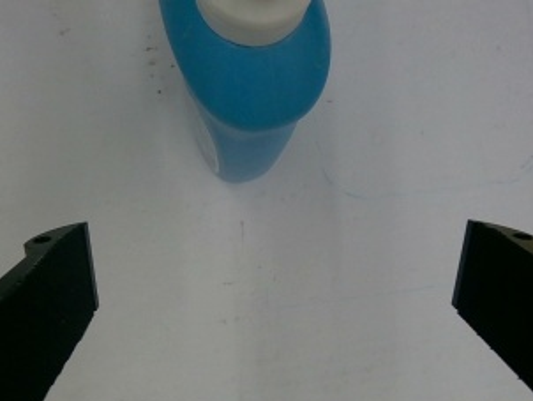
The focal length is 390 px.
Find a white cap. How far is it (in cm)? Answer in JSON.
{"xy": [253, 22], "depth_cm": 10.2}
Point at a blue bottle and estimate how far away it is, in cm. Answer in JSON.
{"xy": [249, 45], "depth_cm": 11.2}
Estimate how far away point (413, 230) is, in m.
0.286
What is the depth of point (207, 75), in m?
0.122
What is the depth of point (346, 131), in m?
0.287
